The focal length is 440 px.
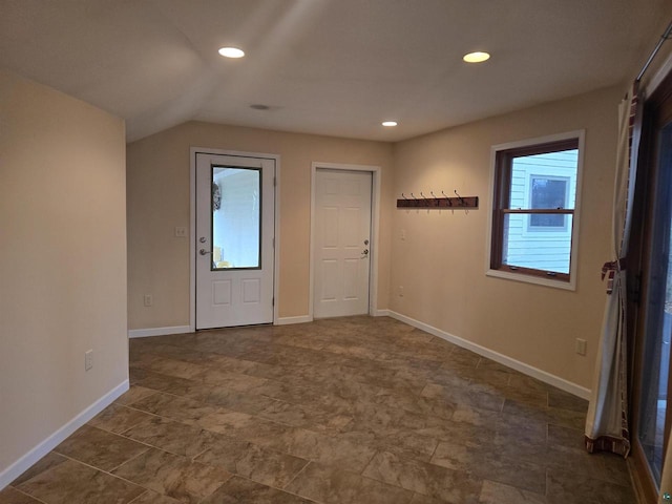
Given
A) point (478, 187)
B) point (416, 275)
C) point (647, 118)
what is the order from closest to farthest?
point (647, 118), point (478, 187), point (416, 275)

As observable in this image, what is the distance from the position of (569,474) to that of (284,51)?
2.92 m

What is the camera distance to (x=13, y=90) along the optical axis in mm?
2176

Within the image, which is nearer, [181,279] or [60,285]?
[60,285]

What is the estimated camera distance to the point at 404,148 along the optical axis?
18.5 ft

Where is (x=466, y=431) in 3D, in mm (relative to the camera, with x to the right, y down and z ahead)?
(855, 1172, 2867)

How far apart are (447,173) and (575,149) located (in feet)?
4.90

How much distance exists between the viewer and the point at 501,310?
4156 millimetres

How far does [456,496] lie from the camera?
221 cm

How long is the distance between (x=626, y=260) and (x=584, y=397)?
134cm

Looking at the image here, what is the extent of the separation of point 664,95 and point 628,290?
1.11 meters

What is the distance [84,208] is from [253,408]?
1759 millimetres

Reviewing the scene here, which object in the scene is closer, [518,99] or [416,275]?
[518,99]

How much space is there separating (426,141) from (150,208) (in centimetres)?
320

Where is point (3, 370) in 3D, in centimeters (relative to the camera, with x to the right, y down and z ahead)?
(-165, 59, 218)

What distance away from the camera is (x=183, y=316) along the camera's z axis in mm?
4918

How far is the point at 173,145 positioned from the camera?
4715 mm

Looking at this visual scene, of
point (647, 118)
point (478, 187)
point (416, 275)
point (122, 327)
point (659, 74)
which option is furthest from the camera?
point (416, 275)

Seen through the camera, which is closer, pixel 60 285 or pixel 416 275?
pixel 60 285

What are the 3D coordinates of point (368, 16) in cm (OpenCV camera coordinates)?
(16, -115, 214)

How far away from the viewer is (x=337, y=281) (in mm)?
5816

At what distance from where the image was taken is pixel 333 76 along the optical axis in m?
3.11

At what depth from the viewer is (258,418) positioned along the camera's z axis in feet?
9.78
